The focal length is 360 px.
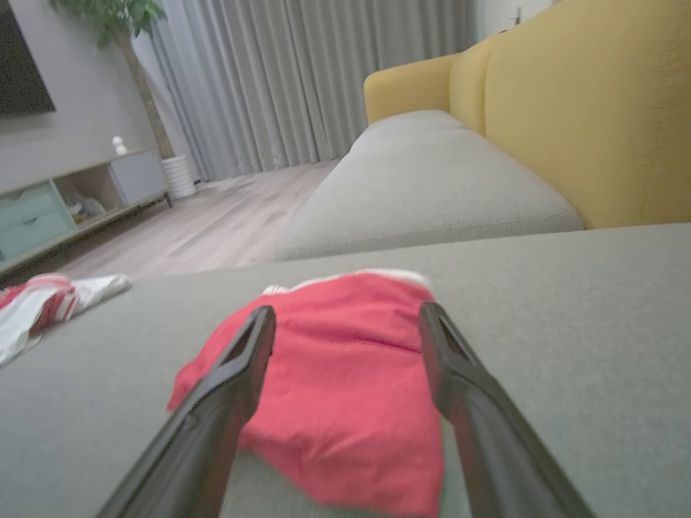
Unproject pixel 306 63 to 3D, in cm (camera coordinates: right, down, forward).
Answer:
(-37.0, -186.5, 353.6)

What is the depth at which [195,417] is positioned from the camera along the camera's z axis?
0.07 m

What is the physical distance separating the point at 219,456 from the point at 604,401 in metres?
0.22

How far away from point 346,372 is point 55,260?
2.81 m

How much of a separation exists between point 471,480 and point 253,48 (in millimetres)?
4149

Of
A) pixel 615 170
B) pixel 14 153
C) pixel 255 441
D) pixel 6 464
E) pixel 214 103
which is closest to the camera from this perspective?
pixel 255 441

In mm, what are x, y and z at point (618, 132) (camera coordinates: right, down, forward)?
(392, -183, 518)

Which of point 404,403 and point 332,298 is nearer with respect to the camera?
point 404,403

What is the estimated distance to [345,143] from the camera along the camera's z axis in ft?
12.38

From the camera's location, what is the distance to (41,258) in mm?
2402

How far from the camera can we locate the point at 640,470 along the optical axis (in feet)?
0.52

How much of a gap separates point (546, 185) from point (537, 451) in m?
0.73

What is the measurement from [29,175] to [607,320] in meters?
3.10

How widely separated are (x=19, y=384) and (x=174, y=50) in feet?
13.86

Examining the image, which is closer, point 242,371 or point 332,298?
point 242,371

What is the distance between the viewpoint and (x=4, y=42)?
2138 mm

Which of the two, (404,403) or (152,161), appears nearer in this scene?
(404,403)

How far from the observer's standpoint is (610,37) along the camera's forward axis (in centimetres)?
52.9

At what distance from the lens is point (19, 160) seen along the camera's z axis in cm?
223.5

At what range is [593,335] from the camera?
0.792 feet

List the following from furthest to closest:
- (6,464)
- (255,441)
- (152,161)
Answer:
(152,161) > (6,464) > (255,441)

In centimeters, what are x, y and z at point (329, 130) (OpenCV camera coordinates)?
(-16.8, -131.0, 375.6)

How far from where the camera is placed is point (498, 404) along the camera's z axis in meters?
0.07
